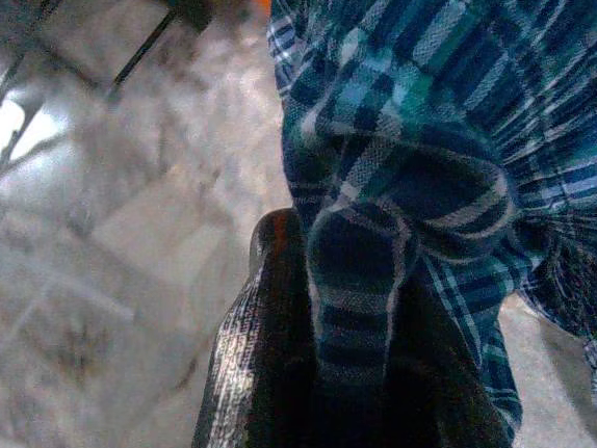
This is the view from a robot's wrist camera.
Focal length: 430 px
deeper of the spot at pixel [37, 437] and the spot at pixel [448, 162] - The spot at pixel [37, 437]
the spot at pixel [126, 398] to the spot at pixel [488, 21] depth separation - 83.8 cm
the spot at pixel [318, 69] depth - 6.7 cm
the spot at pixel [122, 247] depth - 104.5 cm
